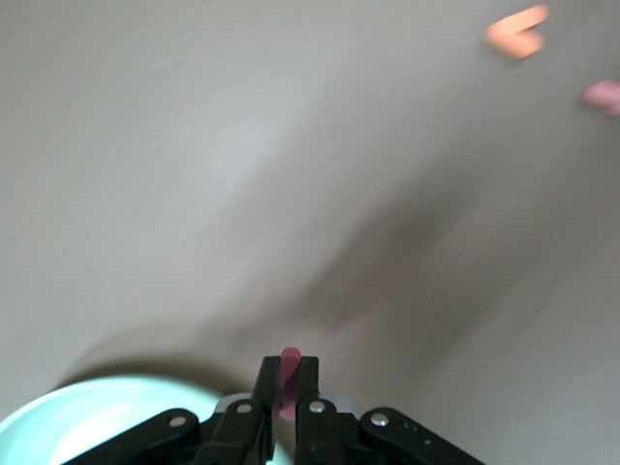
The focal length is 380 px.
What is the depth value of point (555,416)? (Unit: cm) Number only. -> 23.7
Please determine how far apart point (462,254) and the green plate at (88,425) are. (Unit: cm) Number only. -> 24.4
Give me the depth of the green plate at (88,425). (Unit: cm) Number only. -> 22.2
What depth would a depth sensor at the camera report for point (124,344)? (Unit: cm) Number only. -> 22.3
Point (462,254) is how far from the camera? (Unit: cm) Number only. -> 21.8
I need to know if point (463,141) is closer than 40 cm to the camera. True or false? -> true
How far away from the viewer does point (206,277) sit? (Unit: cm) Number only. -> 21.8
